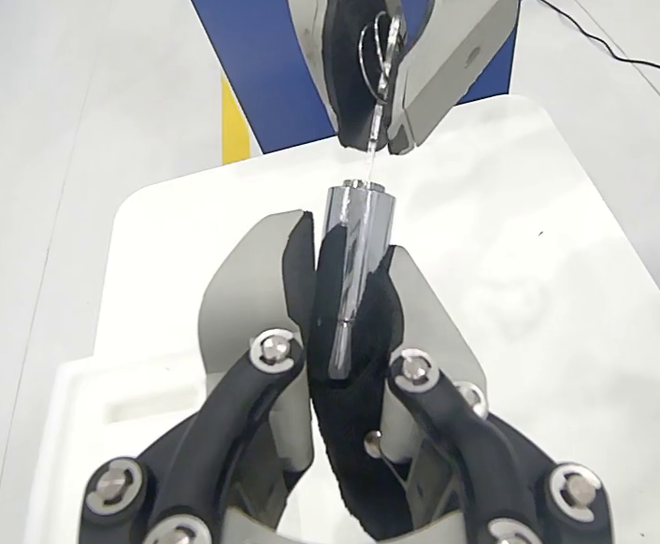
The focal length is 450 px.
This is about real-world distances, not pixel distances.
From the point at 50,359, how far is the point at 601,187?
1.602m

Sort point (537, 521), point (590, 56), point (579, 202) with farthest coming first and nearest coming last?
point (590, 56) > point (579, 202) > point (537, 521)

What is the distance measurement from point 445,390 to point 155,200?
0.614m

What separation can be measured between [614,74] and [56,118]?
7.020 ft

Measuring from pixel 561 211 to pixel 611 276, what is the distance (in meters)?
0.090

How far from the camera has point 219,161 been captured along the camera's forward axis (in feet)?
5.010

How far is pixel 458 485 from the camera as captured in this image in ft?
0.235

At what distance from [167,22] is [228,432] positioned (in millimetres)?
2455

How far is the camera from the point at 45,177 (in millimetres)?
1684

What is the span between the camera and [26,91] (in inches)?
80.03

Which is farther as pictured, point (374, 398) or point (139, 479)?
point (374, 398)

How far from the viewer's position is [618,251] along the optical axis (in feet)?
1.451

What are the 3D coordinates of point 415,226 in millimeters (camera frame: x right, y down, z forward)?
(98, -52, 512)

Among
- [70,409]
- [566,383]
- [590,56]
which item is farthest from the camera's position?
[590,56]

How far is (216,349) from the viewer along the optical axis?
0.095 m

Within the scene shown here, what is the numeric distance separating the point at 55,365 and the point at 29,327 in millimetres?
183

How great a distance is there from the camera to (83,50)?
2.117 m

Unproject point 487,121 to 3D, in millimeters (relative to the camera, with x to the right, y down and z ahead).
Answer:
(205, -195, 565)

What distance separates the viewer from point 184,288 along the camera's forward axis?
0.541 m

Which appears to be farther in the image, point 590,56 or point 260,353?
point 590,56

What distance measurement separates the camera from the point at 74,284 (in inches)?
54.52

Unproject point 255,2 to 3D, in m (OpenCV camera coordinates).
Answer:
(-0.089, -0.321, 0.518)

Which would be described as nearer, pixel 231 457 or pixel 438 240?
pixel 231 457
